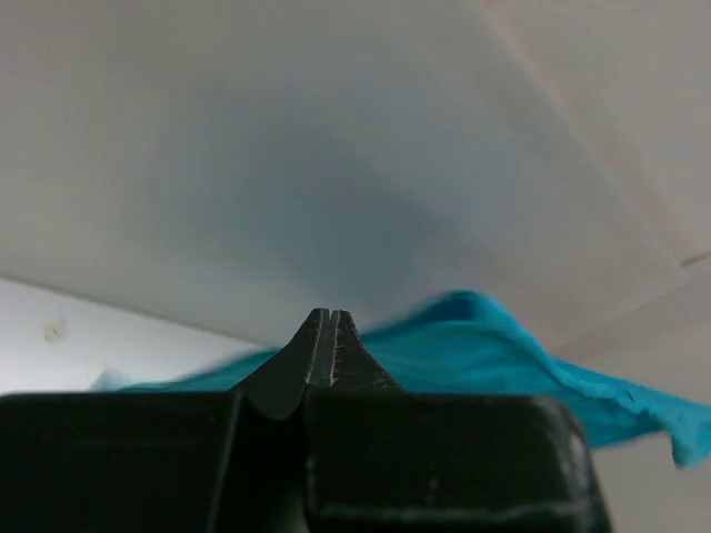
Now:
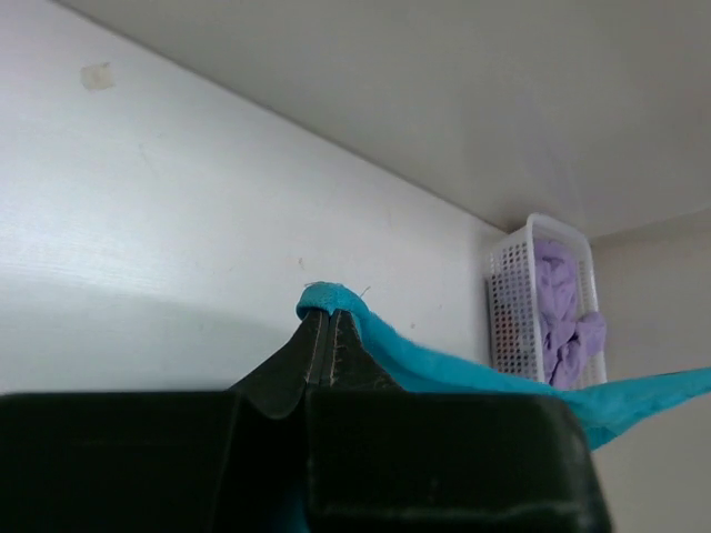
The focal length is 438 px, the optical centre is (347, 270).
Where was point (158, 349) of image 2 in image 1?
out of view
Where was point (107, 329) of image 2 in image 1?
out of view
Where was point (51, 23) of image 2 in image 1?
[20, 297]
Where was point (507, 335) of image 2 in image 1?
hidden
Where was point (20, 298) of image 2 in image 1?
out of view
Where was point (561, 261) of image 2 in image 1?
hidden
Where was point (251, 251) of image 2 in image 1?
hidden
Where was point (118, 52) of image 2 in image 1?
[70, 307]
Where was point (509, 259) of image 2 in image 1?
hidden
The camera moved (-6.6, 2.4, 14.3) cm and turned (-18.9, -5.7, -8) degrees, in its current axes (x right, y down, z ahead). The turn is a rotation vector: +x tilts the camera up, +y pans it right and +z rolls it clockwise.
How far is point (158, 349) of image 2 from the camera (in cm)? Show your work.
Match in image 1: out of view, so can't triangulate
Depth ≈ 38.9 cm
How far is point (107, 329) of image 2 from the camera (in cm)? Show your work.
Match in image 1: out of view, so can't triangulate
Depth ≈ 36.4 cm
